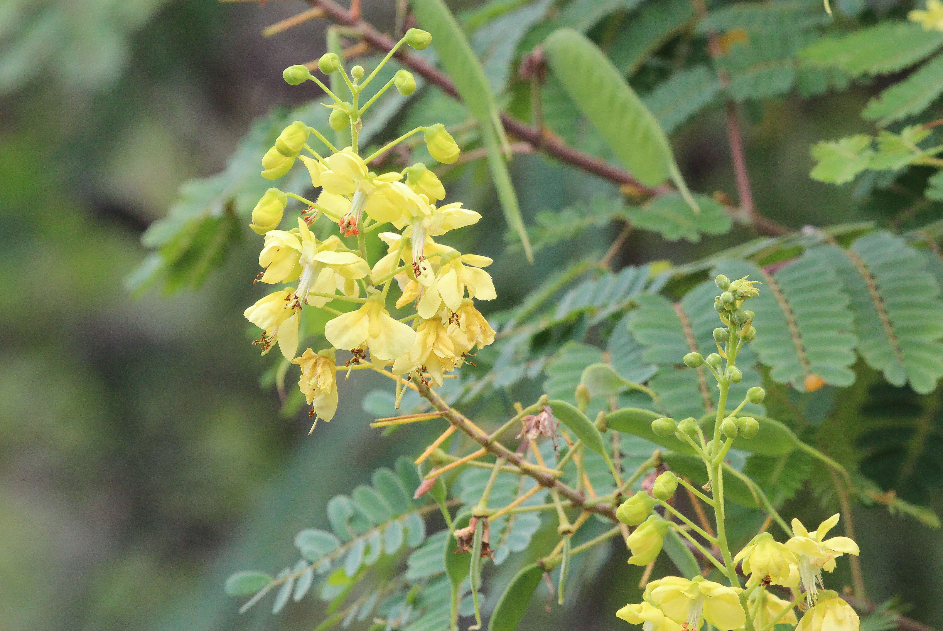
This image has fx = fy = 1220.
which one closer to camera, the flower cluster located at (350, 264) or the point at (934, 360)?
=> The flower cluster located at (350, 264)
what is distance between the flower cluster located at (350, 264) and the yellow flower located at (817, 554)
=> ~15.9cm
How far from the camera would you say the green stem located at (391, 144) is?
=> ~36.7cm
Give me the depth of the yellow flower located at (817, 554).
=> ~34.8cm
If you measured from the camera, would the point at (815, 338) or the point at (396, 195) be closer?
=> The point at (396, 195)
